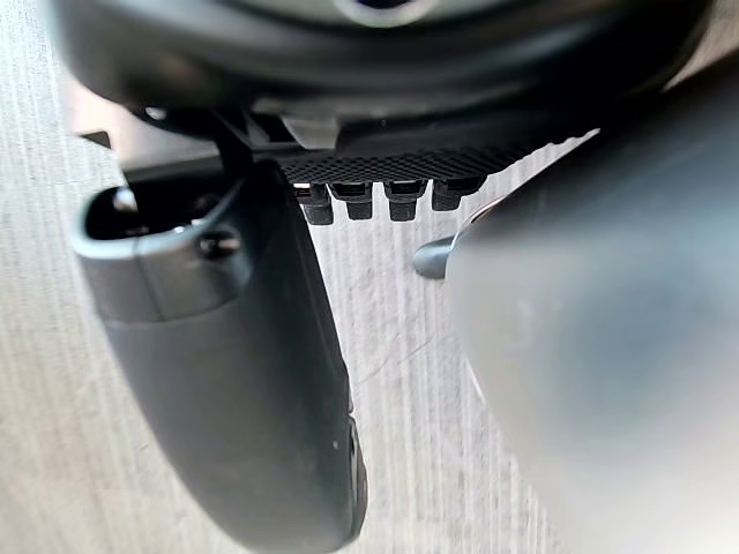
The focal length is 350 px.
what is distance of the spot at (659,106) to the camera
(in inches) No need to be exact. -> about 3 inches
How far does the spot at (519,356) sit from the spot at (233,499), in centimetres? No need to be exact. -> about 8 centimetres
